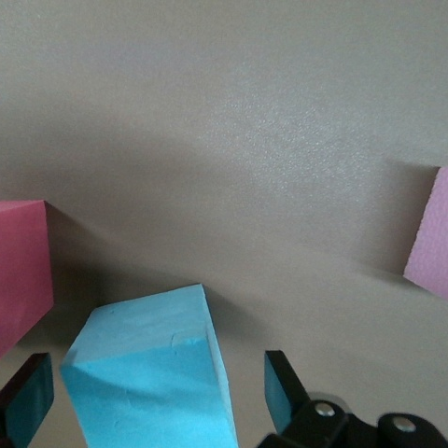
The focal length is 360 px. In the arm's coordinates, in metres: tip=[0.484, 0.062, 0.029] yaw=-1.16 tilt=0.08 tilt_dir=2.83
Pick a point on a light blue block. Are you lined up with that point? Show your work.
Light blue block: at (142, 369)
Spot straight below the gripper: (159, 356)
Gap right in the picture ≈ -0.003 m
Gap up in the picture ≈ 0.010 m (measured parallel to the ground, though from here the point appears below the landing spot)
Picture right, in the arm's axes = (cos(yaw), sin(yaw)) = (cos(-1.16), sin(-1.16)) = (0.399, -0.917)
Picture up, in the arm's axes = (-sin(yaw), cos(yaw)) = (0.917, 0.399)
Move = gap right × picture right + gap up × picture up = -0.003 × (0.399, -0.917) + 0.010 × (0.917, 0.399) = (0.008, 0.007) m
Target = tip + move = (0.484, 0.062) + (0.008, 0.007) = (0.492, 0.069) m
Distance to move = √(0.008² + 0.007²) = 0.011 m
Lined up (within 0.02 m)? 0.011 < 0.02, so yes
